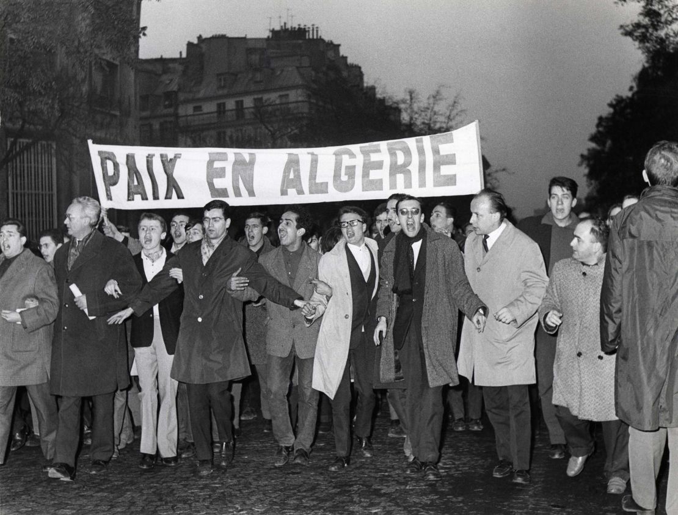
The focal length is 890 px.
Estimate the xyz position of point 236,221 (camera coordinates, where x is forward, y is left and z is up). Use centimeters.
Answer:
(3238, 374, 131)

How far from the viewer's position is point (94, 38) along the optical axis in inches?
851

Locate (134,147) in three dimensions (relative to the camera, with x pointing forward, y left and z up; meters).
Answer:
(10.14, 2.33, 1.25)

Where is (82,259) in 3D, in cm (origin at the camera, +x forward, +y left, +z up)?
(786, 227, -2)

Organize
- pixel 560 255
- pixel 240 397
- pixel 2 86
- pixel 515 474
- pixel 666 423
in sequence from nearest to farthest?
pixel 666 423
pixel 515 474
pixel 560 255
pixel 240 397
pixel 2 86

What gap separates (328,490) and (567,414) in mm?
2029

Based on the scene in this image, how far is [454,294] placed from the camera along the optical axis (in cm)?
737

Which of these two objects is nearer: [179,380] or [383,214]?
[179,380]

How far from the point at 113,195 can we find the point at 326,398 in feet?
11.1

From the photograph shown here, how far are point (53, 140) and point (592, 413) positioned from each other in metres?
21.7

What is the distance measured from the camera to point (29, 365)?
320 inches

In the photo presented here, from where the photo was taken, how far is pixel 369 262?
326 inches

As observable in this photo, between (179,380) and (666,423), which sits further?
(179,380)

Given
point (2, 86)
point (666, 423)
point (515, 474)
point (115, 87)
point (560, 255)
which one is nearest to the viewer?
point (666, 423)

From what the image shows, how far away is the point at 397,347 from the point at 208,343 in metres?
1.64

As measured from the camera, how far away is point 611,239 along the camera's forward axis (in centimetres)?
556

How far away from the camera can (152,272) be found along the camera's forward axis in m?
8.52

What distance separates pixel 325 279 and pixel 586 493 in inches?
114

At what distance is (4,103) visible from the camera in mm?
19531

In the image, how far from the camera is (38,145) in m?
28.1

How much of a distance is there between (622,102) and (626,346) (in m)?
34.9

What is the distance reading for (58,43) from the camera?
20469 mm

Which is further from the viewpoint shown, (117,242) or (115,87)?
(115,87)
